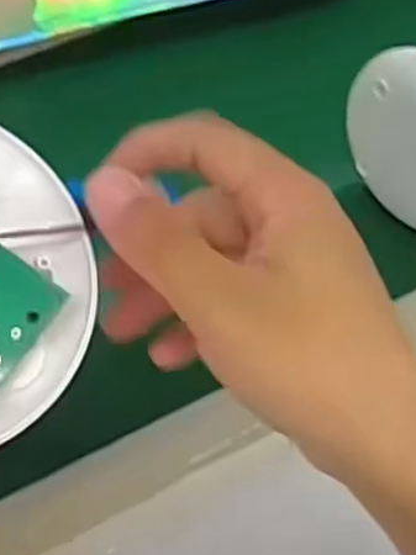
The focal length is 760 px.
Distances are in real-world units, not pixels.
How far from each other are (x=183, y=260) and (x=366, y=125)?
0.27m

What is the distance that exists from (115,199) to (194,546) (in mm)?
228

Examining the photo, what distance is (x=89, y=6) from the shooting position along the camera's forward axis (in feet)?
1.91

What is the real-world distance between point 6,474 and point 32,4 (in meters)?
0.36

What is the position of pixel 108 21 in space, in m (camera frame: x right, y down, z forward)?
(-0.068, -0.175, 0.575)

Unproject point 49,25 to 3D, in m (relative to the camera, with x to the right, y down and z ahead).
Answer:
(-0.107, -0.171, 0.572)

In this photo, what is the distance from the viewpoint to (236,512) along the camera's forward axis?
393 millimetres

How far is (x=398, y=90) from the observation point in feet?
1.40

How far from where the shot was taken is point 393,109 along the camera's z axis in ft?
1.43

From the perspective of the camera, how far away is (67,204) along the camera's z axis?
0.833 feet

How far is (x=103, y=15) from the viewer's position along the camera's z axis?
0.58 metres

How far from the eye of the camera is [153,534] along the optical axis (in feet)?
1.28

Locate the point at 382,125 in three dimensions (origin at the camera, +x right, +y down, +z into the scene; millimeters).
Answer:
(100, -86, 447)

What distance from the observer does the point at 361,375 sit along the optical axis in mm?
217

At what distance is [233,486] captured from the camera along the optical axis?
39.6 centimetres
